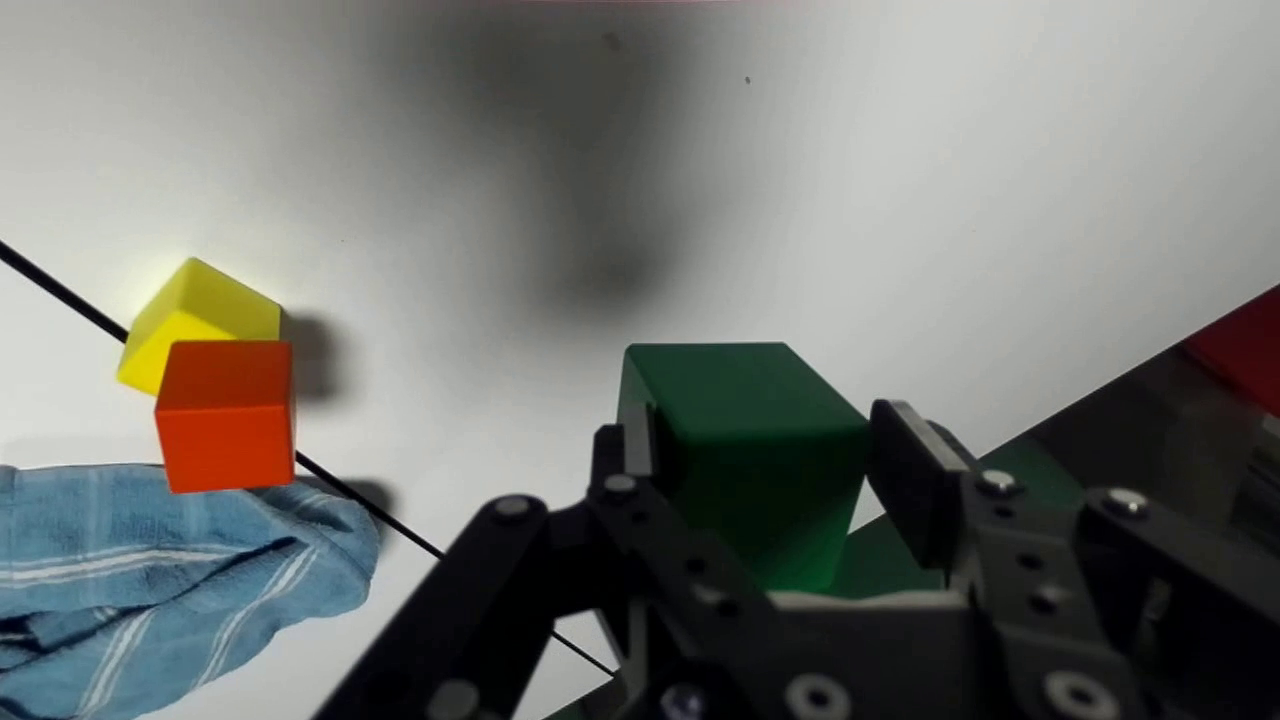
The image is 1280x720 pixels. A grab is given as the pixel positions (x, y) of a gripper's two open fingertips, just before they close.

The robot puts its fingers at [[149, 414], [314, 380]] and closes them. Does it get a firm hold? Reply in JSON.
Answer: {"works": true}

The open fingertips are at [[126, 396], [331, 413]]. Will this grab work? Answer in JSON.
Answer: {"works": true}

